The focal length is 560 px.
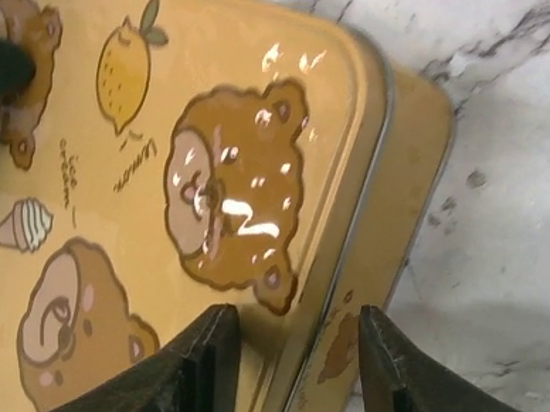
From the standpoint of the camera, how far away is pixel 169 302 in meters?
0.17

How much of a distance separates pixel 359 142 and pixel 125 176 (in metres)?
0.08

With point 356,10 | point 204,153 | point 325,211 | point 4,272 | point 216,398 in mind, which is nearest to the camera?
point 216,398

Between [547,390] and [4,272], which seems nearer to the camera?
[547,390]

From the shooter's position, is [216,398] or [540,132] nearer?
[216,398]

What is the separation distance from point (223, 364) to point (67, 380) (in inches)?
4.24

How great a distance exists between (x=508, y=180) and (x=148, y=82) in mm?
113

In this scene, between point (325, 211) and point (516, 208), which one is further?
point (516, 208)

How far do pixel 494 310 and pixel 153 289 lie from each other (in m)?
0.11

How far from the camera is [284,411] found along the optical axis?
5.86 inches

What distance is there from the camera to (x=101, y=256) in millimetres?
187

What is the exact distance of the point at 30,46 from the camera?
215mm

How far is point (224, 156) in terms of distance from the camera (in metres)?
0.15

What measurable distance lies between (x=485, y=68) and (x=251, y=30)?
7.6 centimetres

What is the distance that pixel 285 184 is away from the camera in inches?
5.52

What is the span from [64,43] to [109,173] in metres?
0.05

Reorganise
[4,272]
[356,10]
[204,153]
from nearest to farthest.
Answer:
[204,153], [356,10], [4,272]

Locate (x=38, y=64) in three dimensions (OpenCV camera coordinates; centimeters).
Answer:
(-8.5, -5.1, 21.0)

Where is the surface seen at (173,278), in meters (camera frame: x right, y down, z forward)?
(-0.029, 0.021, 0.164)

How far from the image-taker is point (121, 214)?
0.590 feet

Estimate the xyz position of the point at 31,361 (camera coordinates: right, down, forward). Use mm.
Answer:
(-92, 59, 213)

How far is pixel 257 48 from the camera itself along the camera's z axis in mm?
146

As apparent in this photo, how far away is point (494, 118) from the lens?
0.17m
